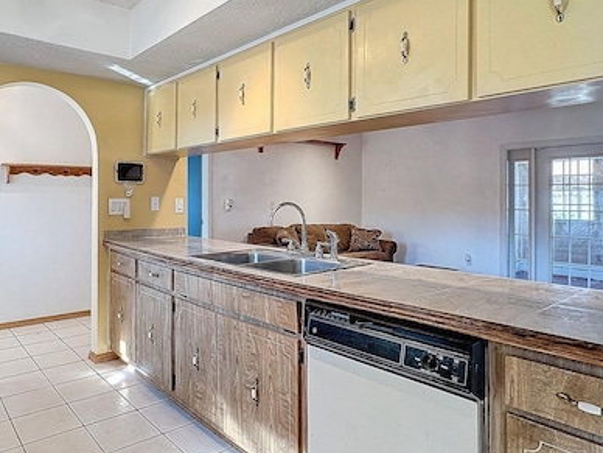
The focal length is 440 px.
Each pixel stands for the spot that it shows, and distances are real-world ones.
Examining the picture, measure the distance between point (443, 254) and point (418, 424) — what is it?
5584 mm

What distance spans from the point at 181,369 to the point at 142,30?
2.03 m

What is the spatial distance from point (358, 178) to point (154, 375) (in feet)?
18.7

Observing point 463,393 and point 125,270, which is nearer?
point 463,393

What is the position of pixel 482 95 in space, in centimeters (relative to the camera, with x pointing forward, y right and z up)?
(168, 62, 46)

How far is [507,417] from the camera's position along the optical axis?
1312 mm

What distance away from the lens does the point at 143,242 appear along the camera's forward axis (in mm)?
3275

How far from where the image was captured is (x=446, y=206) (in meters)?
6.73

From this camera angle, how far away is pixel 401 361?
1491 mm

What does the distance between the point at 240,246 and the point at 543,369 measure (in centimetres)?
211

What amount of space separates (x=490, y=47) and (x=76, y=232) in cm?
402

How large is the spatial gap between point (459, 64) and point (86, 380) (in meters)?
2.86

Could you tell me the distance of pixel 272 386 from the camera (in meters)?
1.93

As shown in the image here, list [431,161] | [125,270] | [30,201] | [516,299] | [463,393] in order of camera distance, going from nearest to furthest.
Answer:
1. [463,393]
2. [516,299]
3. [125,270]
4. [30,201]
5. [431,161]

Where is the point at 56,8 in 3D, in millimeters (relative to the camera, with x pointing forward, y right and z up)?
(2333, -1430, 1276)

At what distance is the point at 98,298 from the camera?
3216mm

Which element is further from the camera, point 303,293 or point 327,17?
point 327,17

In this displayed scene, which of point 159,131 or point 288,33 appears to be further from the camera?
point 159,131

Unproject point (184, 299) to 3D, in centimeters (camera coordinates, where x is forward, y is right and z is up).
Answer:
(242, -67, -41)

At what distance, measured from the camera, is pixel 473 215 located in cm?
648

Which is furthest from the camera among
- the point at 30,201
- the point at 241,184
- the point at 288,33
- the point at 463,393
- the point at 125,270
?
the point at 241,184

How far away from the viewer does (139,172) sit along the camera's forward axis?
11.0 feet

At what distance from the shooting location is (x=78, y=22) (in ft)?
7.92
